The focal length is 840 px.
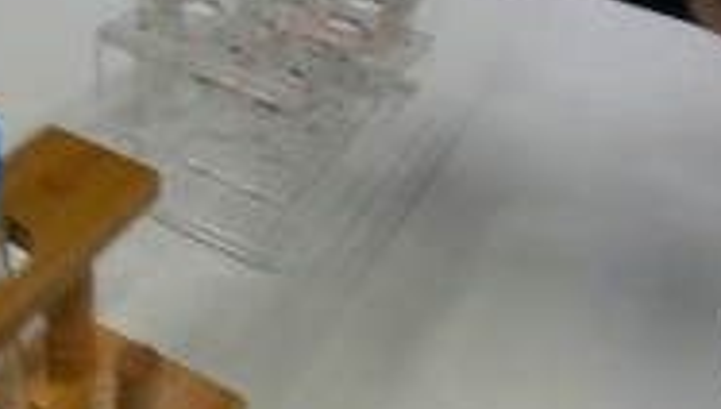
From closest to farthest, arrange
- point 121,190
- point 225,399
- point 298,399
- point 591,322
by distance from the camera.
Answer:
point 121,190
point 225,399
point 298,399
point 591,322

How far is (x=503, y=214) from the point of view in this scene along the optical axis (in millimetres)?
358

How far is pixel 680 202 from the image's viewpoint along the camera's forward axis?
0.388m

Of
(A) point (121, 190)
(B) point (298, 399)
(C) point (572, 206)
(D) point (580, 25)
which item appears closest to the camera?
(A) point (121, 190)

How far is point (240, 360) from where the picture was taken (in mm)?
272

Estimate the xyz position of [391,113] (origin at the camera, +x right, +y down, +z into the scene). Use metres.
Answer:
(0.014, -0.043, 0.402)

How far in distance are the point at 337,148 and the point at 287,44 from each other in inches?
3.19

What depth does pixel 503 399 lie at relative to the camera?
28.3 centimetres

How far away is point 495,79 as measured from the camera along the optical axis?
444 mm

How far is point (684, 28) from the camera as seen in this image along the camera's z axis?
530 millimetres

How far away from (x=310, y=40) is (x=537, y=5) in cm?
25.9

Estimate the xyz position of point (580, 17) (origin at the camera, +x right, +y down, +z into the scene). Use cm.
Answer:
(13.0, -11.2, 51.7)

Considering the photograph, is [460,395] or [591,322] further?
[591,322]

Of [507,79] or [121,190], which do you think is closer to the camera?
[121,190]

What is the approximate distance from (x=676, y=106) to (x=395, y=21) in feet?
0.650

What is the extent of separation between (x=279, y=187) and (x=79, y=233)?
121mm

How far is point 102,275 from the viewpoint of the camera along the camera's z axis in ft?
0.946

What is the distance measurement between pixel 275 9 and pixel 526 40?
208 millimetres

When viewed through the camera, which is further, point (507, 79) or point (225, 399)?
point (507, 79)

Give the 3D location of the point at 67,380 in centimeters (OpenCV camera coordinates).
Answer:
(-8.4, 5.0, 23.4)

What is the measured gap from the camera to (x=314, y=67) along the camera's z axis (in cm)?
28.6

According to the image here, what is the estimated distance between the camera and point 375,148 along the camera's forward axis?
0.377 meters

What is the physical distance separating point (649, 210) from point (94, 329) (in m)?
0.250
